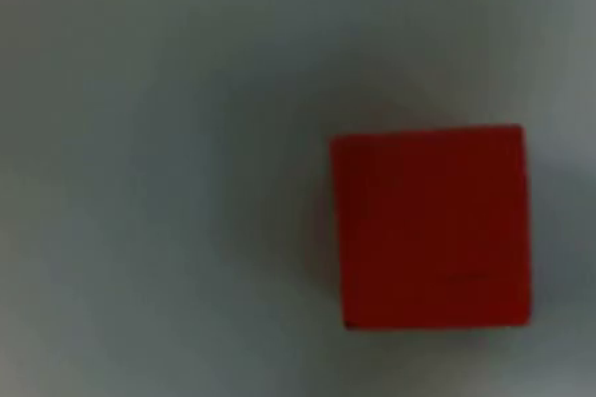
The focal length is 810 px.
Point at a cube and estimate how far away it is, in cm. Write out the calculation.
Pixel: (432, 203)
Endpoints: (426, 131), (438, 328)
Size in the image = √((438 - 426)² + (328 - 131)²) = 197 px
Real size ≈ 5.0 cm
Depth = focal length · real size / size in the image = 810 · 5.0 / 197 = 20.6 cm
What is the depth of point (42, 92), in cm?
26.9
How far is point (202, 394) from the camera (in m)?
0.270
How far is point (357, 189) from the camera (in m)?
0.210
